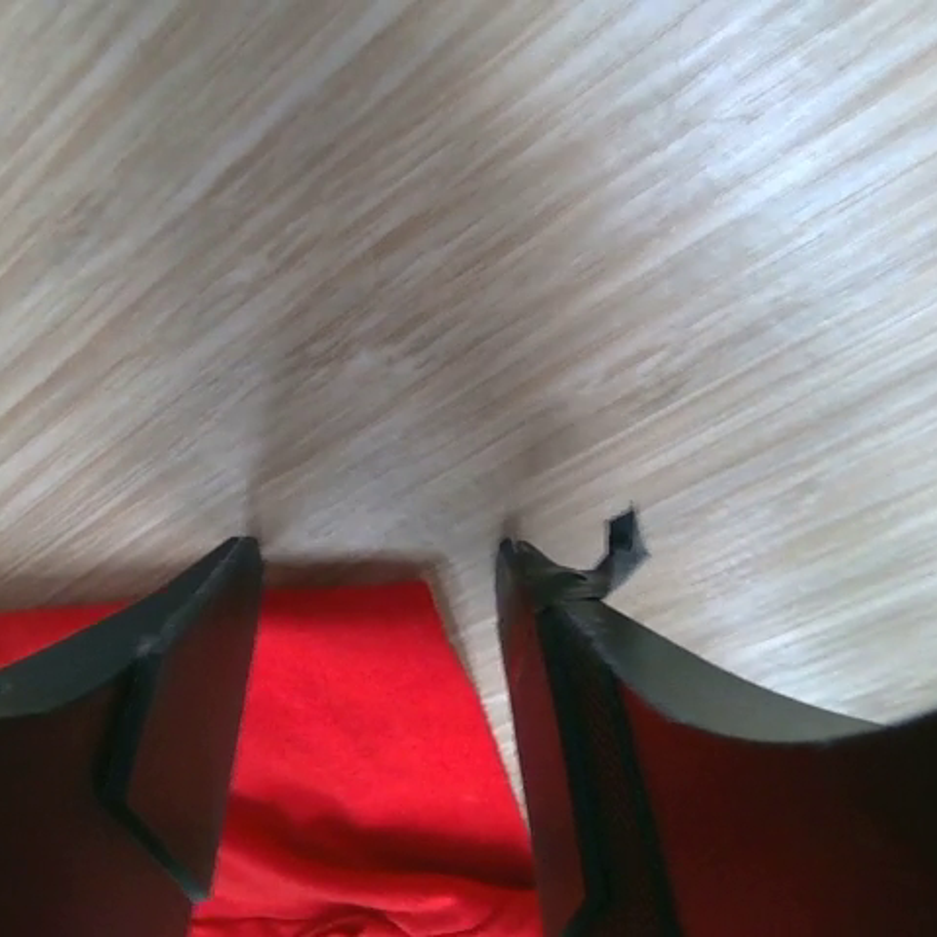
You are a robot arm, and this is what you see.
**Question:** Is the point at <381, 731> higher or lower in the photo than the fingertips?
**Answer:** lower

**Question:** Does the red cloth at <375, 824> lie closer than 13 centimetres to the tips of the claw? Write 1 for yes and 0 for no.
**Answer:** 1

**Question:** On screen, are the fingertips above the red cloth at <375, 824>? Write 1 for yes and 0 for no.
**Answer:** 1

